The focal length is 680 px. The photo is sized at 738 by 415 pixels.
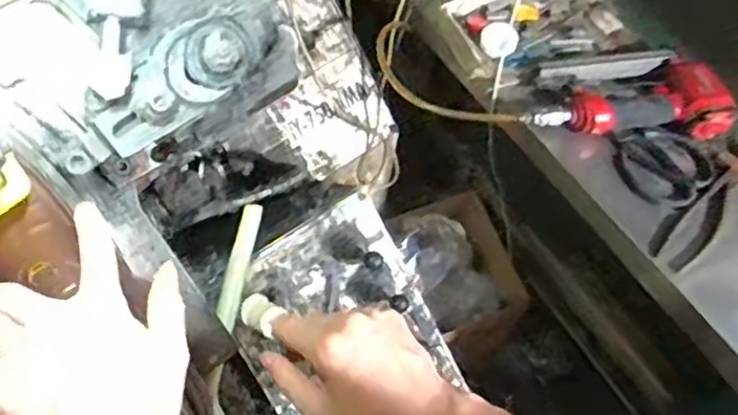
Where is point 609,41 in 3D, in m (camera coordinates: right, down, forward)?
(0.334, -0.233, 1.026)

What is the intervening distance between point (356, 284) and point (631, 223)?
0.337 m

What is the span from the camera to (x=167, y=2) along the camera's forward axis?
45.2 centimetres

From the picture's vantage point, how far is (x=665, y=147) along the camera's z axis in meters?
0.919

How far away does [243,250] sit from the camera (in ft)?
2.061

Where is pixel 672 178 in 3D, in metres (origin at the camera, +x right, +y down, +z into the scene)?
(0.369, -0.033, 0.893)

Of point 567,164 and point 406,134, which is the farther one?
point 406,134

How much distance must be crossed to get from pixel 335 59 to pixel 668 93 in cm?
47.5

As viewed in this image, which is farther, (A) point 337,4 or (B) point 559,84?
(A) point 337,4

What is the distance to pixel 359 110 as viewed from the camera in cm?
111.1

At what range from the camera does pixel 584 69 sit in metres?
0.960

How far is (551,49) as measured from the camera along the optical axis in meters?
1.021

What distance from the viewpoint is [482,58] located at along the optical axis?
0.954m

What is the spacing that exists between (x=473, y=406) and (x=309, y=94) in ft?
2.325

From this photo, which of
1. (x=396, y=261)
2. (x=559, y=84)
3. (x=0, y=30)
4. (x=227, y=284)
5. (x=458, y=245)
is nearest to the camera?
(x=0, y=30)

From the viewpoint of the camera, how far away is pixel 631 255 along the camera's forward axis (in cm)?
86.1

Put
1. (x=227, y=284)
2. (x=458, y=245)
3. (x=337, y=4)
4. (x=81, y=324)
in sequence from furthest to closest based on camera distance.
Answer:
(x=458, y=245)
(x=337, y=4)
(x=227, y=284)
(x=81, y=324)

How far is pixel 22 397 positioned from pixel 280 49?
29.8 cm

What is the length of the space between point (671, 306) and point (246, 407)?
505 millimetres

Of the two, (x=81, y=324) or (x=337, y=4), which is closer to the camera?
(x=81, y=324)

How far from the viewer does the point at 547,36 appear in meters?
1.006

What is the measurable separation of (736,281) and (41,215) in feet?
2.455

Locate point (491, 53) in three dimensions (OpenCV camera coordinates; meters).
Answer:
(0.161, -0.206, 0.960)
